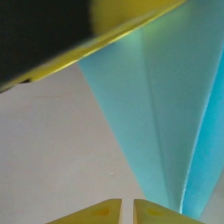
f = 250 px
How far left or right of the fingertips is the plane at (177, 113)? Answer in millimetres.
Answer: It's 19 mm right.
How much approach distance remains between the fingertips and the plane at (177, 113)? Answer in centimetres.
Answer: Still 2.2 cm.
